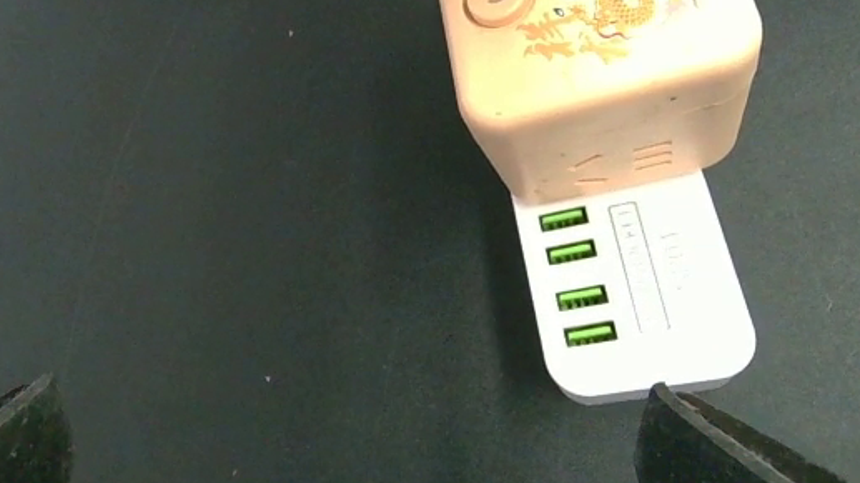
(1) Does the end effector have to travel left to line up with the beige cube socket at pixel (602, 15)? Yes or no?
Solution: No.
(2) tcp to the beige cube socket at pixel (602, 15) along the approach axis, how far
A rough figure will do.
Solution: 6 cm.
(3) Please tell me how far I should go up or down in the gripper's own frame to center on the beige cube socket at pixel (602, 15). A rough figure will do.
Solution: Up: 5 cm.
